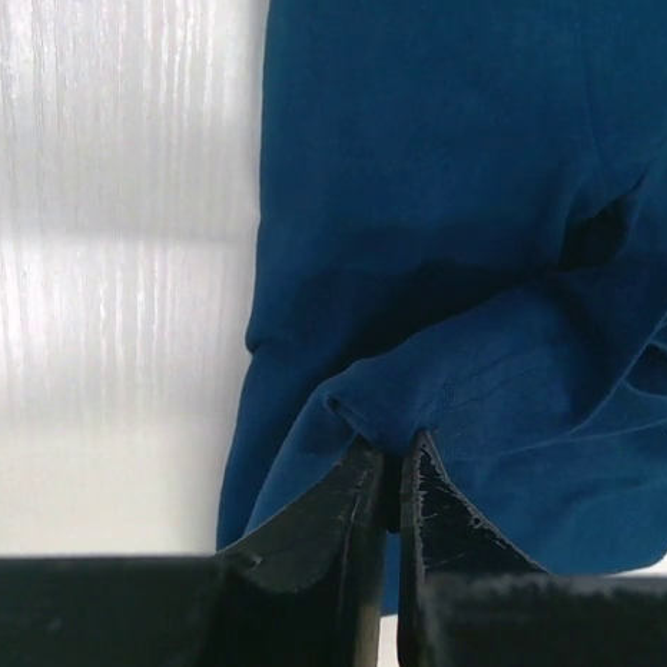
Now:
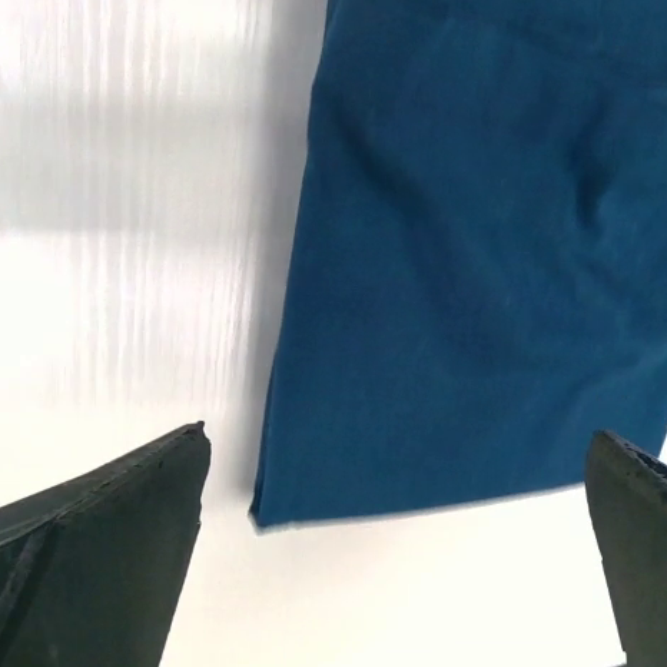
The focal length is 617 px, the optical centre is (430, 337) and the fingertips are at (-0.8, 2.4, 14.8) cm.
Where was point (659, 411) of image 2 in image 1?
out of view
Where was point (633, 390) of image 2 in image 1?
[638, 502]
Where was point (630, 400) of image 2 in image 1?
[635, 510]
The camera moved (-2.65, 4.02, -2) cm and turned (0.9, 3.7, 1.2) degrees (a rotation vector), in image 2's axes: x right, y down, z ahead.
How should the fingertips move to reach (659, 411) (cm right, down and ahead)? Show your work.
Match in image 1: out of view, so can't triangulate
Depth by eye ≈ 32.0 cm
Right of the camera = (x − centre x) × depth ÷ focal length = (659 − 430) × 32.0 ÷ 617 = 11.9 cm
Down from the camera = (y − centre y) × depth ÷ focal length = (411 − 337) × 32.0 ÷ 617 = 3.8 cm
Offset = (right, down, depth) − fingertips = (11.9, 3.8, 32.0) − (-0.8, 2.4, 14.8) = (12.7, 1.4, 17.2) cm
Between the fingers? no
